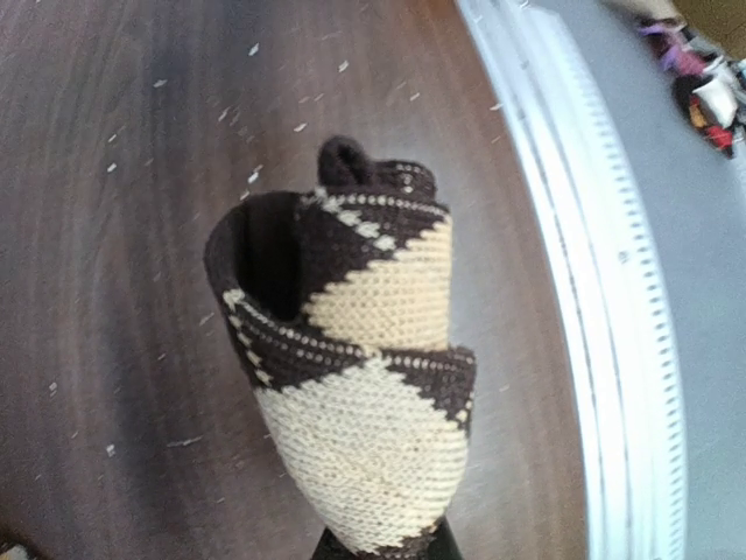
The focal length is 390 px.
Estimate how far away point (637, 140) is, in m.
0.318
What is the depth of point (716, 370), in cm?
29.5
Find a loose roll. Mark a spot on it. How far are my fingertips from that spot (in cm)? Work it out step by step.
Where the fingertips would meet: at (387, 495), depth ~ 9.3 cm
Loose roll: at (363, 386), depth ~ 5.6 cm
Ahead = object depth - fingertip depth = 5.6 - 9.3 = -3.7 cm
Right of the fingertips ~ -0.4 cm
Down from the fingertips ~ -3.9 cm
Straight-line distance = sqrt(ahead**2 + right**2 + down**2) = sqrt((-3.7)**2 + (-0.4)**2 + (-3.9)**2) = 5.4 cm
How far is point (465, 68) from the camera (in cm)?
27.4
